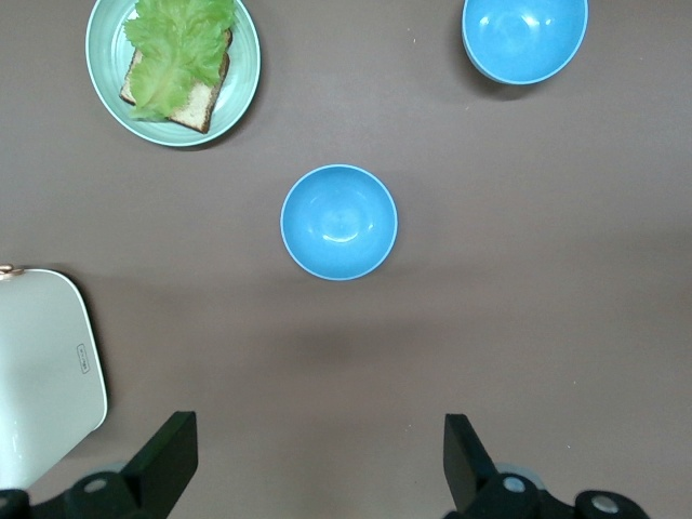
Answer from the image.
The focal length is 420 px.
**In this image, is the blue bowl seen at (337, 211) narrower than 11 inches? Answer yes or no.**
Yes.

